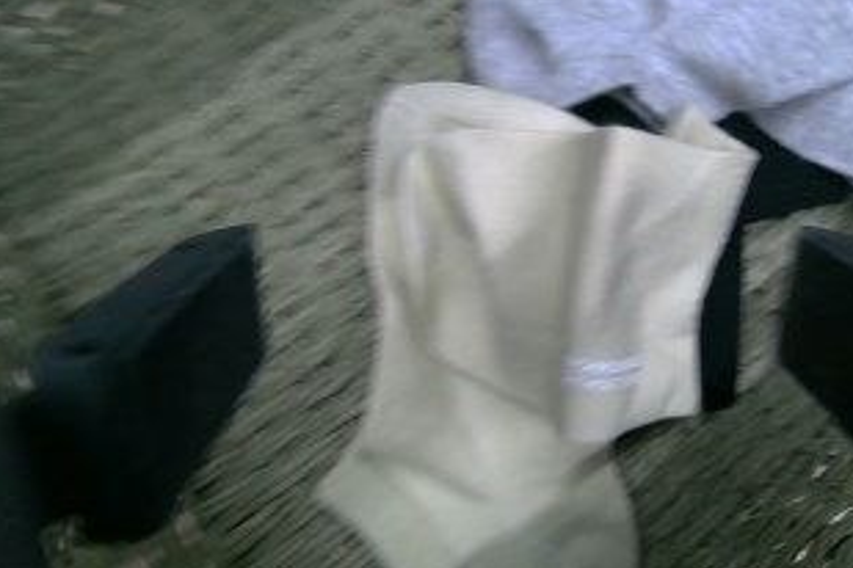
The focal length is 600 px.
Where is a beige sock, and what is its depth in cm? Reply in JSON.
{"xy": [550, 219], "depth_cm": 17.2}
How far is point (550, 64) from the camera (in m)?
0.181
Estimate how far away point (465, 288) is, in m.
0.185
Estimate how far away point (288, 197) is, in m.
0.199
